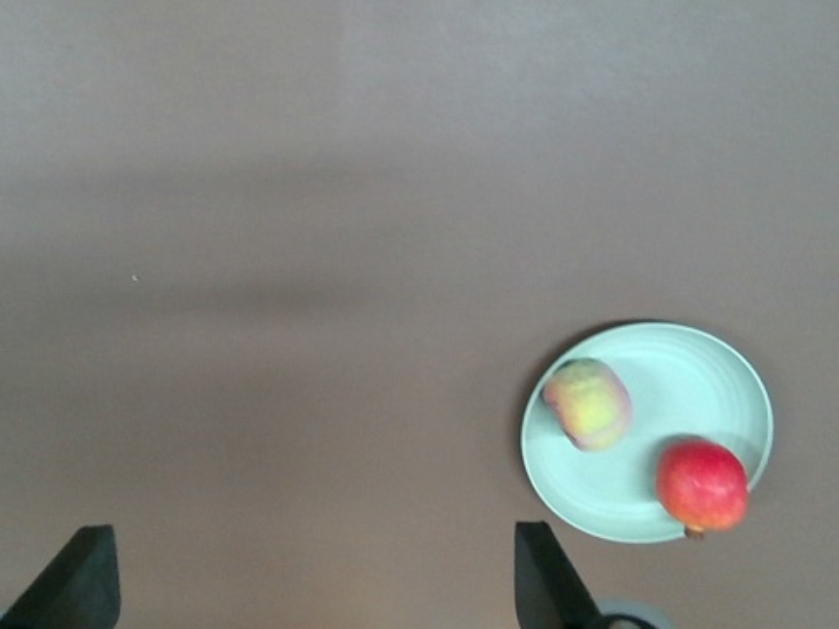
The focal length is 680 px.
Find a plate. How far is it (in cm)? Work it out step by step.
Position in the image: (691, 385)
Edge pixels: (544, 499), (745, 359)
Apparent size = √((745 − 544)² + (499 − 359)²) = 245 px
Physical size ≈ 22.4 cm
Depth = focal length × physical size ÷ apparent size = 680 × 22.4 ÷ 245 = 62.2 cm
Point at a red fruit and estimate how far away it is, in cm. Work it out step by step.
Position in the image: (702, 478)
Edge pixels: (687, 439), (715, 528)
Apparent size = √((715 − 687)² + (528 − 439)²) = 93 px
Physical size ≈ 7.9 cm
Depth = focal length × physical size ÷ apparent size = 680 × 7.9 ÷ 93 = 57.8 cm
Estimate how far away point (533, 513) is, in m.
0.679
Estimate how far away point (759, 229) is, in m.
0.581
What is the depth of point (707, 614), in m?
0.691
